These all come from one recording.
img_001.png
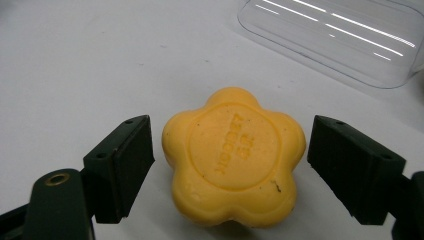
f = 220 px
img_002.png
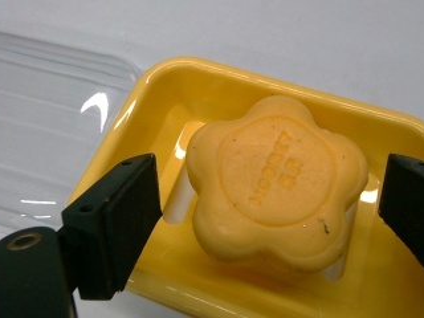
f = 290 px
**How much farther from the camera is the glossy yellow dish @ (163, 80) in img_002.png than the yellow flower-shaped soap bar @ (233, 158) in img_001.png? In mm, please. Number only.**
35

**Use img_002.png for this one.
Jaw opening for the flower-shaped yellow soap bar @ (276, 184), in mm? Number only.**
60

